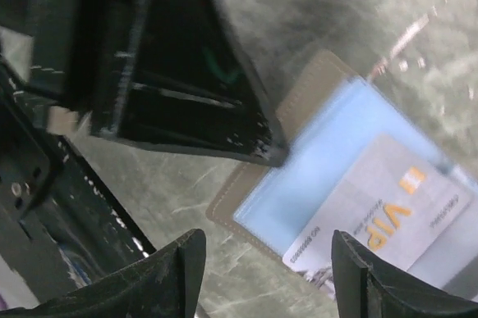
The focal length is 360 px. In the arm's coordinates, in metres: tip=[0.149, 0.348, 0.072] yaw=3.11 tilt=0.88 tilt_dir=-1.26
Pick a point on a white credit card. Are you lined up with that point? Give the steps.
White credit card: pixel (394, 202)
Going straight down, the gripper lands at: (302, 226)
Gap right in the picture ≈ 0.046 m
Gap up in the picture ≈ 0.013 m
Picture right, in the arm's axes = (cos(yaw), sin(yaw)) = (cos(3.11), sin(3.11)) = (-1.000, 0.032)
Picture up, in the arm's axes = (-sin(yaw), cos(yaw)) = (-0.032, -1.000)
Move = gap right × picture right + gap up × picture up = 0.046 × (-1.000, 0.032) + 0.013 × (-0.032, -1.000) = (-0.046, -0.012) m
Target = tip + move = (0.149, 0.348) + (-0.046, -0.012) = (0.103, 0.336) m
Distance to move = √((-0.046)² + (-0.012)²) = 0.048 m
Lined up (within 0.02 m)? 0.048 ≥ 0.02, so no
